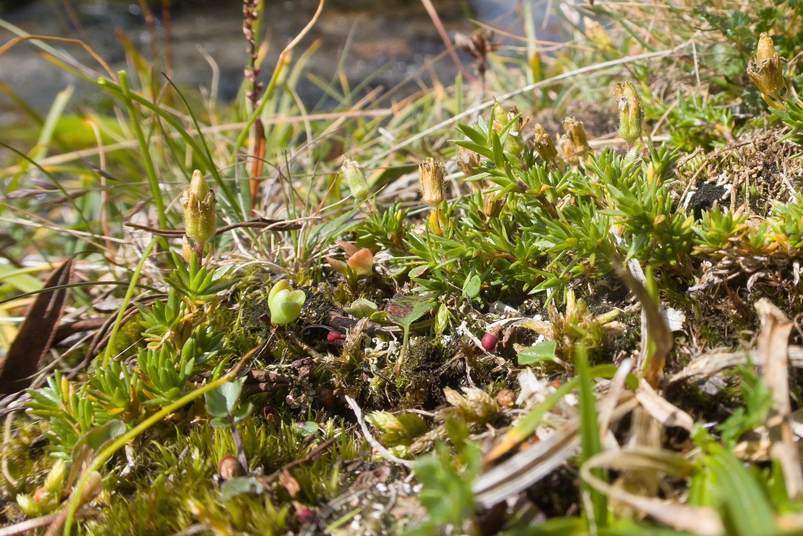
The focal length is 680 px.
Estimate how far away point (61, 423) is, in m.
0.07
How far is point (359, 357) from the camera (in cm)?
8.4
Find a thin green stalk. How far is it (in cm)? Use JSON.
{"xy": [590, 439], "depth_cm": 5.6}
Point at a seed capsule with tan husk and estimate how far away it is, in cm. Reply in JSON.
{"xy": [198, 212], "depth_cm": 8.2}
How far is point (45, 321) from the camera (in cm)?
9.9
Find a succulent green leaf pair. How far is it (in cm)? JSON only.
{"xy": [226, 405], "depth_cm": 7.3}
